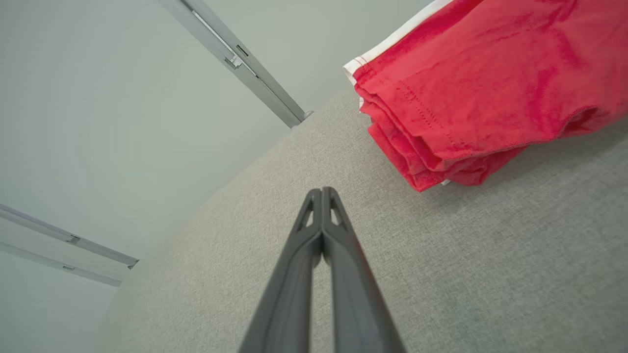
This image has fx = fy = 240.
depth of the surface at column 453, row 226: 6.0in
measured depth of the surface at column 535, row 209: 5.1in
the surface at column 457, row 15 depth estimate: 7.4in
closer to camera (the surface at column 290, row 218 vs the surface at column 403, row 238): The surface at column 403, row 238
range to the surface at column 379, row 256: 6.8in
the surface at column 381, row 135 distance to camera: 5.9in
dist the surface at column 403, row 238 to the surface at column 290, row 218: 4.7in
